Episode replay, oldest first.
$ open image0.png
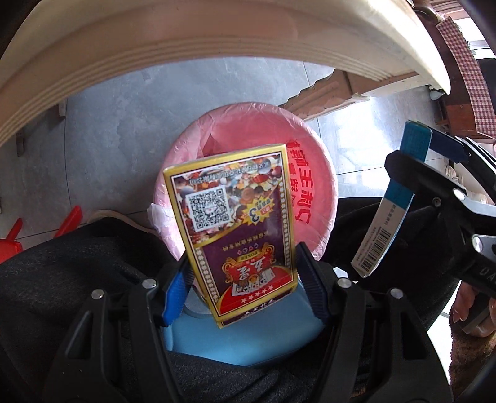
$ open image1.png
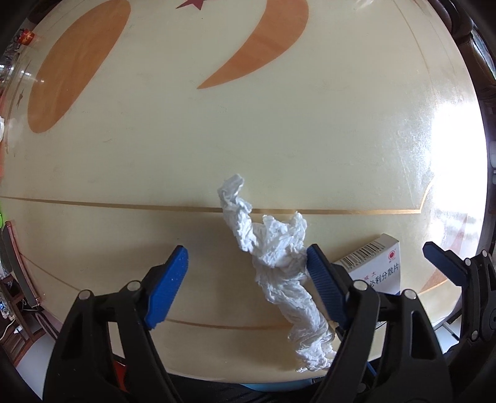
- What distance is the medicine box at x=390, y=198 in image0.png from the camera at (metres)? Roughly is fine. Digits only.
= 0.09
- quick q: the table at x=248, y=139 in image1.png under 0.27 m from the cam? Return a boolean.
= True
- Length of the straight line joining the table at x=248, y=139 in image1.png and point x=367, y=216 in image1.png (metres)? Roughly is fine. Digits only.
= 0.10
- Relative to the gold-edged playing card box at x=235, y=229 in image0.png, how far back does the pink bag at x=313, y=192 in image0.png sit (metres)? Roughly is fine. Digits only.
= 0.22
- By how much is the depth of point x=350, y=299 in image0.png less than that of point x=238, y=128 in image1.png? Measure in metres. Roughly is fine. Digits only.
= 0.05
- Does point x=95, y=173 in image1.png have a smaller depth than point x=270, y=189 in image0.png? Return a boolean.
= False
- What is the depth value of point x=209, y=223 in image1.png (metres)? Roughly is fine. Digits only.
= 0.12
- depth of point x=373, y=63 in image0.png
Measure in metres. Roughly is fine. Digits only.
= 0.14
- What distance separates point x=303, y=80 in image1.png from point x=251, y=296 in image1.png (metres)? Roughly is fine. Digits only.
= 0.16
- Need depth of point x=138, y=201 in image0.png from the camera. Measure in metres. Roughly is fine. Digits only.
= 0.43
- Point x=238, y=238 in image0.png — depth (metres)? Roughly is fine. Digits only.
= 0.09
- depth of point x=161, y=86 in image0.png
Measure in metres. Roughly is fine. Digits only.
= 0.41
